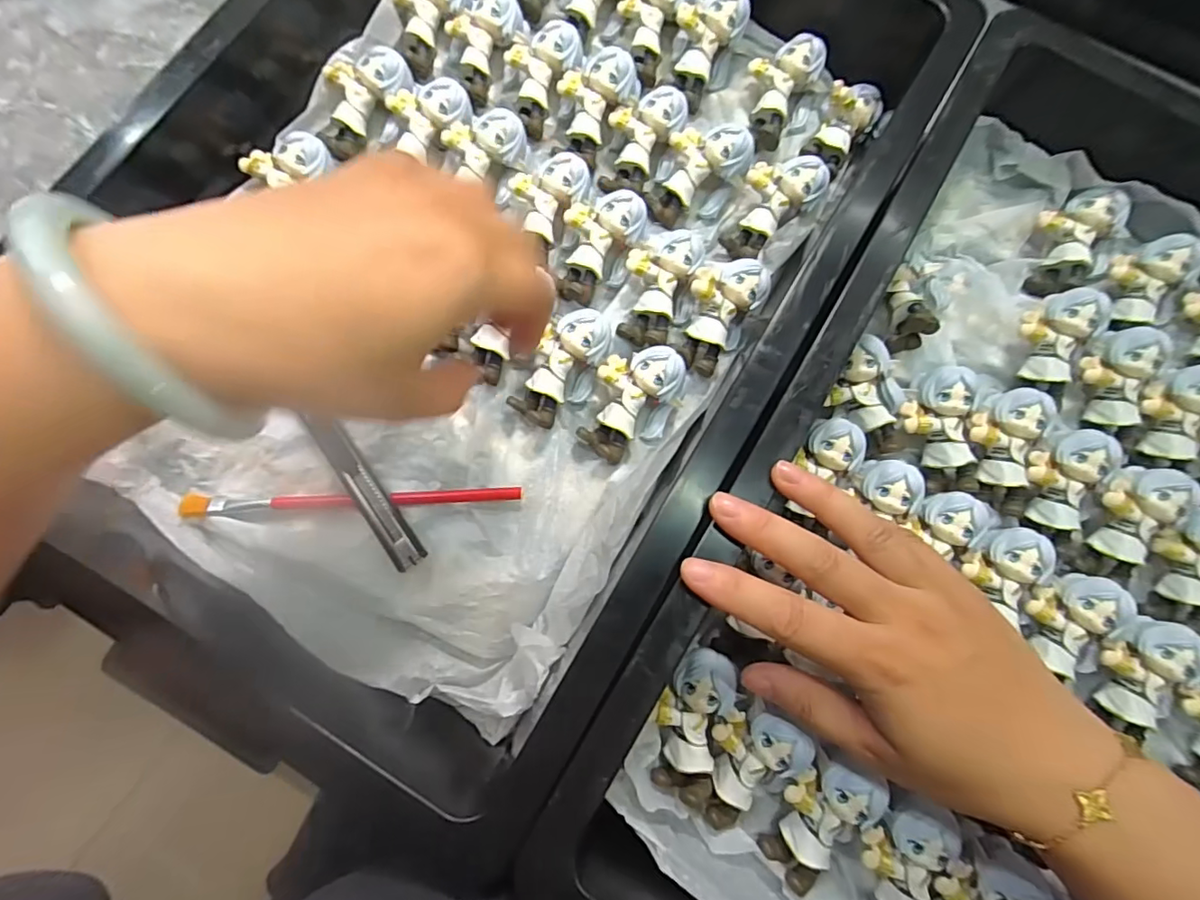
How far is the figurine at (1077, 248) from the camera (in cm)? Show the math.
Opposite edges: (1103, 187), (1032, 295)
Actual size across the line of sight ≈ 7.1 cm
Apparent size = √((1103 - 1032)² + (295 - 187)²) = 129 px
Focal length ≈ 550 px
Distance from the camera = focal length × actual size / apparent size = 550 × 7.1 / 129 = 30.3 cm
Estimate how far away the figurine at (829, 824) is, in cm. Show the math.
Opposite edges: (885, 785), (785, 886)
Actual size across the line of sight ≈ 6.1 cm
Apparent size = √((885 - 785)² + (886 - 785)²) = 142 px
Distance from the camera = focal length × actual size / apparent size = 550 × 6.1 / 142 = 23.6 cm
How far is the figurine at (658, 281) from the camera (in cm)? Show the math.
Opposite edges: (687, 229), (635, 346)
Actual size across the line of sight ≈ 6.6 cm
Apparent size = √((687 - 635)² + (346 - 229)²) = 128 px
Distance from the camera = focal length × actual size / apparent size = 550 × 6.6 / 128 = 28.4 cm
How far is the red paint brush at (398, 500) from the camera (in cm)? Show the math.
Opposite edges: (178, 506), (521, 498)
Actual size across the line of sight ≈ 17.0 cm
Apparent size = √((521 - 178)² + (506 - 498)²) = 343 px
Distance from the camera = focal length × actual size / apparent size = 550 × 17.0 / 343 = 27.3 cm
